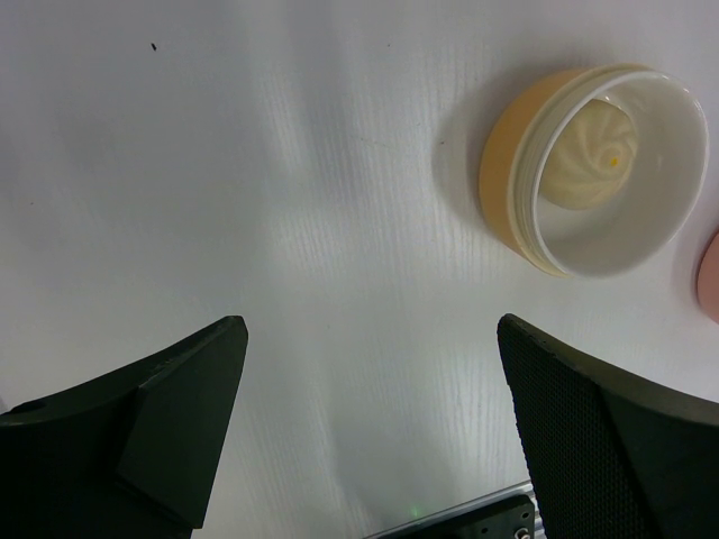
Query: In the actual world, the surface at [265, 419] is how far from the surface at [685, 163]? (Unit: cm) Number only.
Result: 29.2
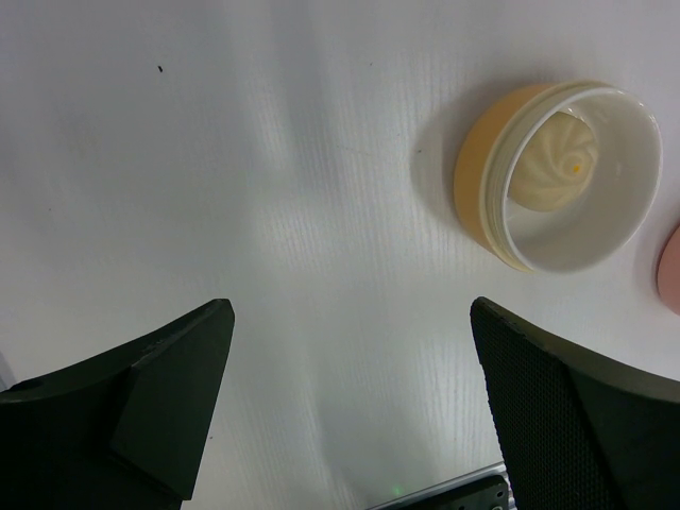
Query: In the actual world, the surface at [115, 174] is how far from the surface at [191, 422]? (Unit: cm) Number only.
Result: 16.0
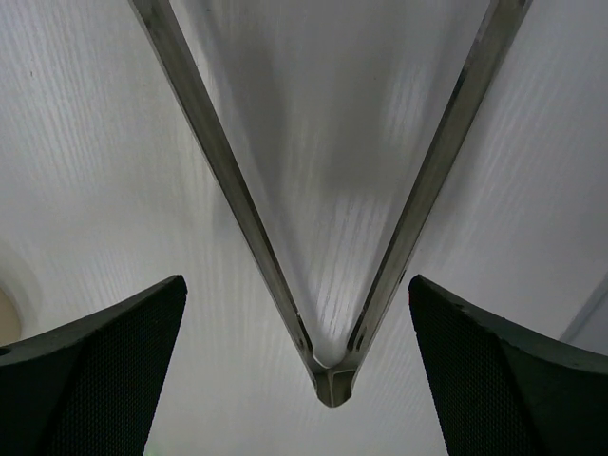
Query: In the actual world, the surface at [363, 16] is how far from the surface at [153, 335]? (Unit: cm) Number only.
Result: 12.0
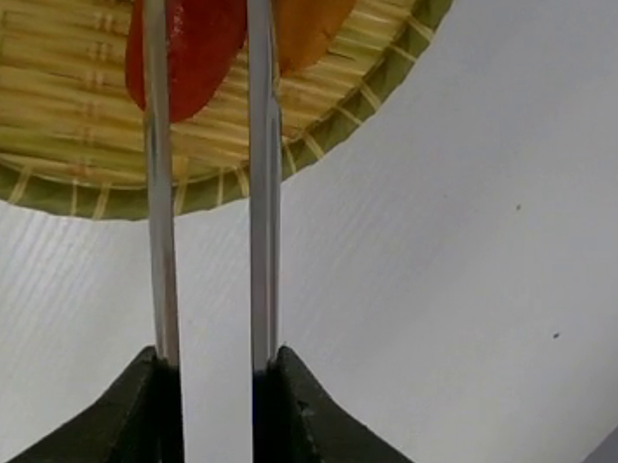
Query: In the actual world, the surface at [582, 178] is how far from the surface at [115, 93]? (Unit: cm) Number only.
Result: 17.7
